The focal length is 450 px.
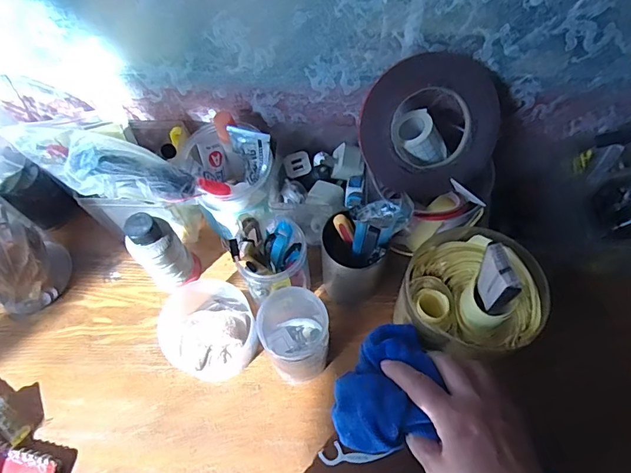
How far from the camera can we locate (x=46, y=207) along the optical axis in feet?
1.843

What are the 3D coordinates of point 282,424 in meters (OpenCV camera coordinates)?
(-0.034, 0.197, 0.477)

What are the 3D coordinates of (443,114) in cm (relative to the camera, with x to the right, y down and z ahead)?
(13.8, -13.1, 48.9)

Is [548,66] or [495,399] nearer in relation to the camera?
[495,399]

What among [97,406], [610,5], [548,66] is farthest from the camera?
[97,406]

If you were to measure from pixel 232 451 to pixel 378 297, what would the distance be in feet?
0.747

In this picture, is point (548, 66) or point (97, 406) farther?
point (97, 406)

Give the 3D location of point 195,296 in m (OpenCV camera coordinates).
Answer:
(-0.137, 0.069, 0.520)

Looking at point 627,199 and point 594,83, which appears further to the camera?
point 627,199

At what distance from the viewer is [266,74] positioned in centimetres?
46.5

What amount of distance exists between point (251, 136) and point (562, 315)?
0.382m

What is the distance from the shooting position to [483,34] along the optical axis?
416 millimetres

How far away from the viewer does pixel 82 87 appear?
1.632 ft

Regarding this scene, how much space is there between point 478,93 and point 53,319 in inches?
20.98

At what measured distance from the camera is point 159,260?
479 millimetres

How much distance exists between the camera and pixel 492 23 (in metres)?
0.407

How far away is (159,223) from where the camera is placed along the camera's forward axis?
468mm

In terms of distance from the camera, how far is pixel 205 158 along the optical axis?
519 millimetres

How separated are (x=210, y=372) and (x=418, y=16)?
40.8cm

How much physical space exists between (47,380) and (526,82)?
60.1cm

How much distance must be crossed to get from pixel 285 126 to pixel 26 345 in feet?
1.287

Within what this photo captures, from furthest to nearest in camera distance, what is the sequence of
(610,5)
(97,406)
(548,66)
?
1. (97,406)
2. (548,66)
3. (610,5)

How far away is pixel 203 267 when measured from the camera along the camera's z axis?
571 millimetres
